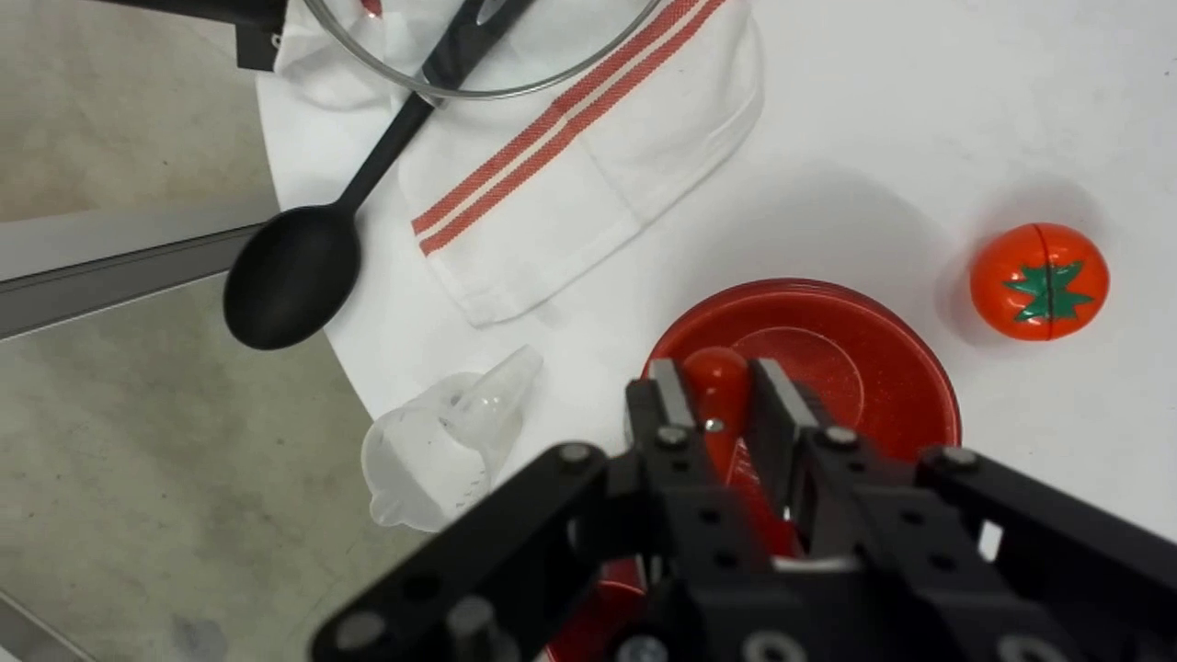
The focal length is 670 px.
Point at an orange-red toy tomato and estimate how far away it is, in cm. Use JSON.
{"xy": [1040, 285], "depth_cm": 33.0}
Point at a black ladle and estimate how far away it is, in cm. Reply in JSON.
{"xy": [294, 276], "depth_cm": 45.6}
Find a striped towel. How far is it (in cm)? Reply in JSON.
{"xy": [552, 211], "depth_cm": 42.8}
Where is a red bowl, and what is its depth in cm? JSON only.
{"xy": [907, 405], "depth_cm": 36.4}
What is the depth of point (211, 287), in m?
1.689
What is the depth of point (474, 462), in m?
0.419
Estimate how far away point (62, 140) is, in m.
1.426
